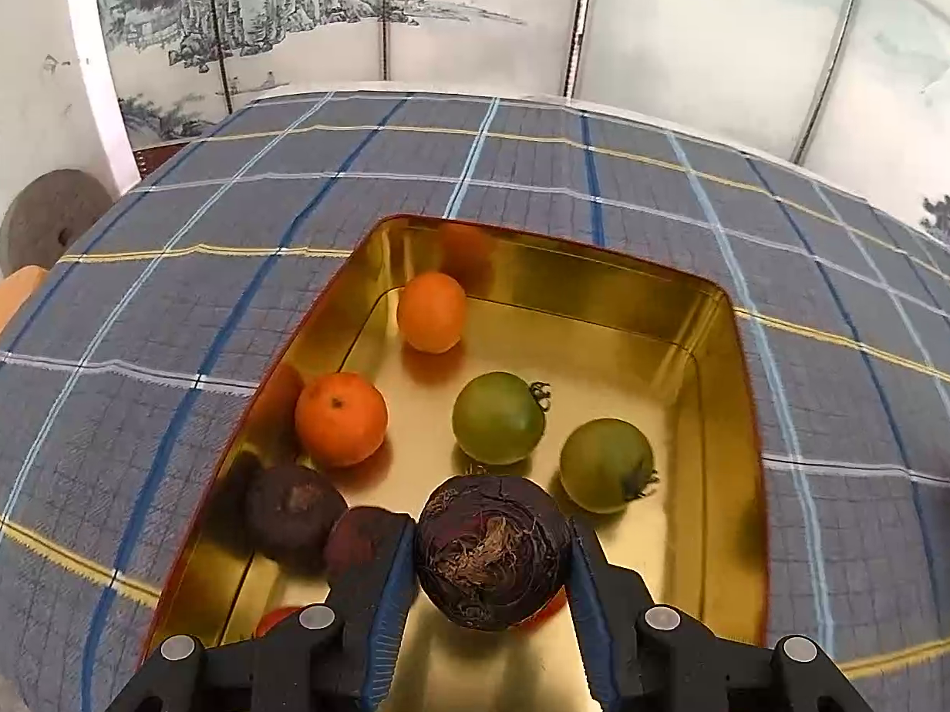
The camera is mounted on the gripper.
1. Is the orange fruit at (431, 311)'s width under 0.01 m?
nope
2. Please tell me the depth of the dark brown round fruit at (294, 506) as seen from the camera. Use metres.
~0.151 m
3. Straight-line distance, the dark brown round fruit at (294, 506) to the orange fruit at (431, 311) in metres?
~0.104 m
